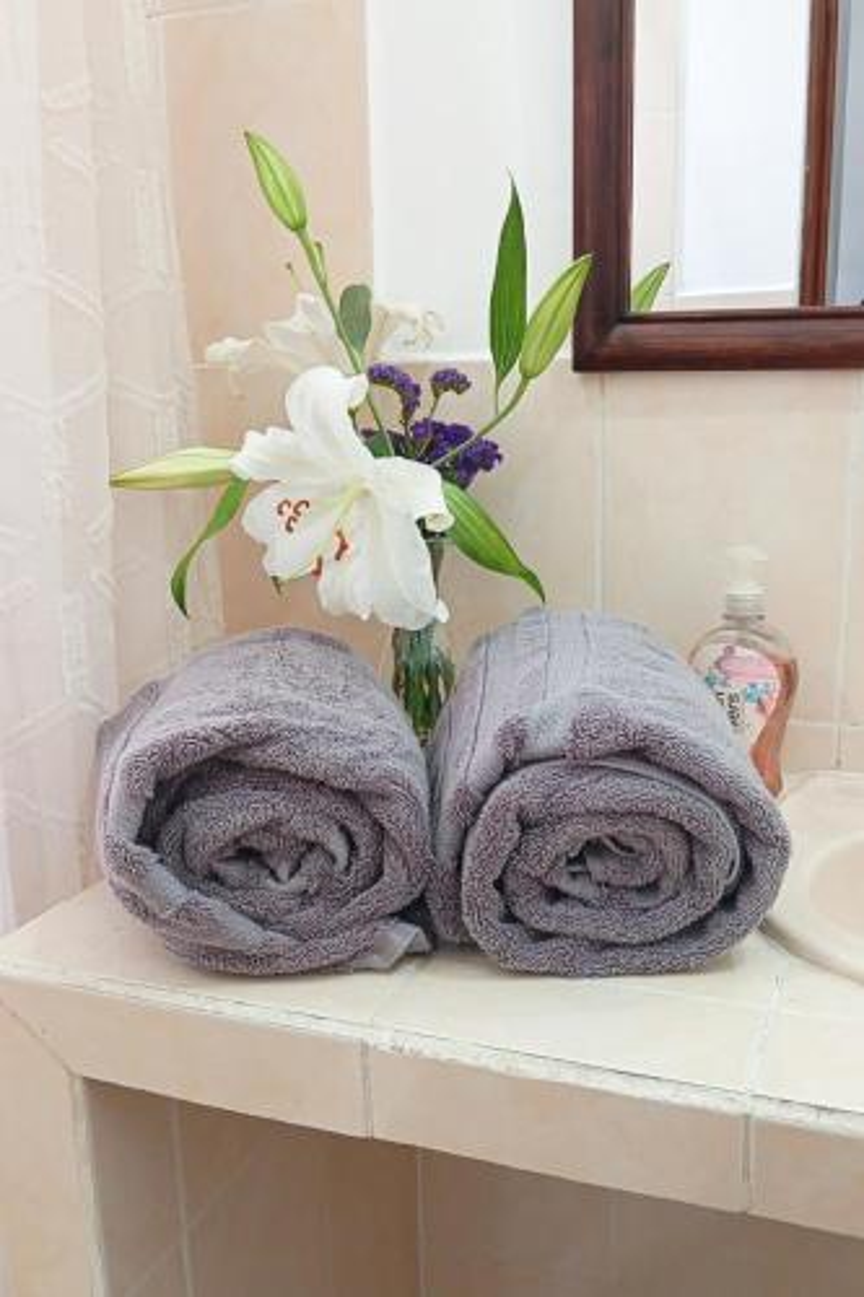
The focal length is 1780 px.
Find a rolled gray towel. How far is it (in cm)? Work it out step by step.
Position in the image: (595, 805)
Opposite edges: (481, 639), (701, 963)
Size in the image = √((701 - 481)² + (963 - 639)²) = 392 px
True size ≈ 22.1 cm
Distance from the camera = focal length × true size / size in the image = 1780 × 22.1 / 392 = 100.4 cm
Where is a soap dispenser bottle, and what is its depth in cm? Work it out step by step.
Position in the image: (751, 667)
Opposite edges: (732, 546), (774, 792)
Size in the image = √((774 - 732)² + (792 - 546)²) = 250 px
True size ≈ 17.1 cm
Distance from the camera = focal length × true size / size in the image = 1780 × 17.1 / 250 = 121.8 cm
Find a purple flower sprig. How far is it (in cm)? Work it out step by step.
Position in the image: (434, 429)
Opposite edges: (382, 364), (478, 473)
Size in the image = √((478 - 382)² + (473 - 364)²) = 145 px
True size ≈ 10.0 cm
Distance from the camera = focal length × true size / size in the image = 1780 × 10.0 / 145 = 122.8 cm
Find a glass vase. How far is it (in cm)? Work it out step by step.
Position in the image: (424, 665)
Opposite edges: (421, 743), (432, 540)
Size in the image = √((432 - 421)² + (743 - 540)²) = 203 px
True size ≈ 13.9 cm
Distance from the camera = focal length × true size / size in the image = 1780 × 13.9 / 203 = 121.9 cm
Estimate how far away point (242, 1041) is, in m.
1.004
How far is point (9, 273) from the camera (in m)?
1.124
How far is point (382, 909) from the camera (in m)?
1.019
